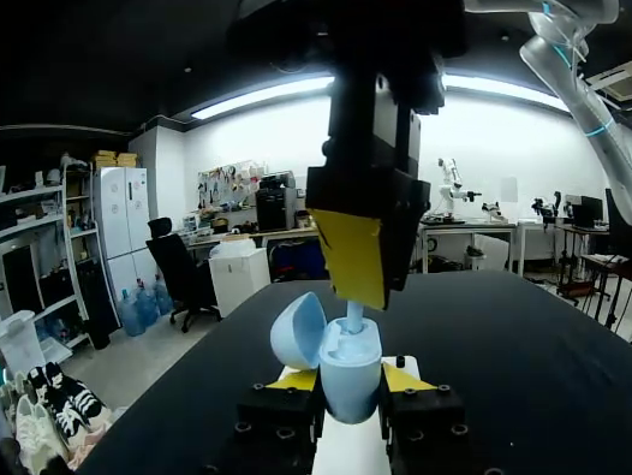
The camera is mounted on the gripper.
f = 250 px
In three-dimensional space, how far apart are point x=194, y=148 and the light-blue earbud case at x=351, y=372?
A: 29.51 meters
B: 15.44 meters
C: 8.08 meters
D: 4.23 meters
D
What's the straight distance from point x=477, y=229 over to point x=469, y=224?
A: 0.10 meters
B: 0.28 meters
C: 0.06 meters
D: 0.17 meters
A
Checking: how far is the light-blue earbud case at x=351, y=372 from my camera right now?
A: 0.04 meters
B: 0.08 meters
B
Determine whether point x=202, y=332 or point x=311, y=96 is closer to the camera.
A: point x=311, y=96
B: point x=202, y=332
B
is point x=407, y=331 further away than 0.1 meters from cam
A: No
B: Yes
B
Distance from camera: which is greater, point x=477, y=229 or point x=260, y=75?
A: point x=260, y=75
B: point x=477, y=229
A
